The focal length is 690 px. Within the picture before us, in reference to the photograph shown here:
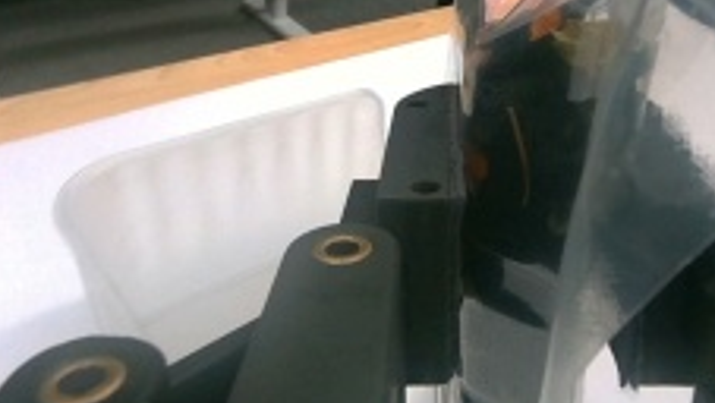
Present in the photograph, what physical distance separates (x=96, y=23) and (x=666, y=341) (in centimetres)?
205.7

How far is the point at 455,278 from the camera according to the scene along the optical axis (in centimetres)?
8.5

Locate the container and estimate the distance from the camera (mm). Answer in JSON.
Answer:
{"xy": [218, 199], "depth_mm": 241}

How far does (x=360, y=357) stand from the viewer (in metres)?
0.062

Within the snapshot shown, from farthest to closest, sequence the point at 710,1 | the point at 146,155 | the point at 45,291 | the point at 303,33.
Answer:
the point at 303,33 → the point at 45,291 → the point at 146,155 → the point at 710,1

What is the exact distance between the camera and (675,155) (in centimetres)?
6.8

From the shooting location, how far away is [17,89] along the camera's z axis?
1654mm

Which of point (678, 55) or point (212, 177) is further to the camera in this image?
point (212, 177)

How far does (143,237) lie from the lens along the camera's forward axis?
0.229m

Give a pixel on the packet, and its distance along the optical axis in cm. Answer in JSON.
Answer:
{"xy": [644, 86], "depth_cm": 6.6}

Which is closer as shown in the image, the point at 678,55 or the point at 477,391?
the point at 678,55

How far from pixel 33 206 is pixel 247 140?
150 millimetres

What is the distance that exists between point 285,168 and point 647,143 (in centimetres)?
19.2

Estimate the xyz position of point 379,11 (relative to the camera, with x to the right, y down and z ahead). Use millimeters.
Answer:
(73, -596, 2130)

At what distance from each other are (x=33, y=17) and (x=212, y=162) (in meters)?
1.939

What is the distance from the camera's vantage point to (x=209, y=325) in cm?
25.5

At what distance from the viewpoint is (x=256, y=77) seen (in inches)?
18.34

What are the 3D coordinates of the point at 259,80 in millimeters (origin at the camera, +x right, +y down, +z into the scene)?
(-60, -77, 447)

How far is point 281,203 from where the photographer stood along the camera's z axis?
0.844 feet
